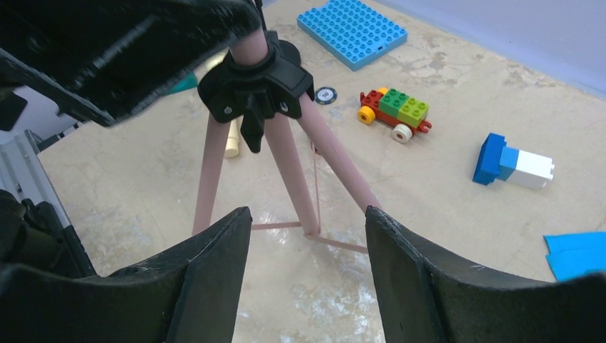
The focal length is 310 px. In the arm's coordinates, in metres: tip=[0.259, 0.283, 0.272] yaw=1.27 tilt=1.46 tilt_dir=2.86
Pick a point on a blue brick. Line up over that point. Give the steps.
Blue brick: at (487, 171)
Where the gripper would land: (337, 331)
Gap right in the picture ≈ 0.202 m
Gap up in the picture ≈ 0.172 m
Picture right, in the arm's axes = (cos(yaw), sin(yaw)) = (cos(1.27), sin(1.27)) = (0.296, 0.955)
Picture up, in the arm's axes = (-sin(yaw), cos(yaw)) = (-0.955, 0.296)
Move = gap right · picture right + gap up · picture up = 0.202 · (0.296, 0.955) + 0.172 · (-0.955, 0.296) = (-0.104, 0.244) m
Target = tip + move = (0.259, 0.283) + (-0.104, 0.244) = (0.155, 0.527) m
Distance to move = √((-0.104)² + 0.244²) = 0.265 m
Lined up already (within 0.02 m)? 0.265 ≥ 0.02, so no
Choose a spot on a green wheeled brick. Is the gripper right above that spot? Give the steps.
Green wheeled brick: at (392, 101)
Where the gripper would land: (337, 331)
Gap right in the picture ≈ 0.099 m
Gap up in the picture ≈ 0.286 m
Picture right, in the arm's axes = (cos(yaw), sin(yaw)) = (cos(1.27), sin(1.27)) = (0.296, 0.955)
Picture up, in the arm's axes = (-sin(yaw), cos(yaw)) = (-0.955, 0.296)
Move = gap right · picture right + gap up · picture up = 0.099 · (0.296, 0.955) + 0.286 · (-0.955, 0.296) = (-0.244, 0.179) m
Target = tip + move = (0.259, 0.283) + (-0.244, 0.179) = (0.015, 0.462) m
Distance to move = √((-0.244)² + 0.179²) = 0.303 m
Lined up (within 0.02 m)? 0.303 ≥ 0.02, so no
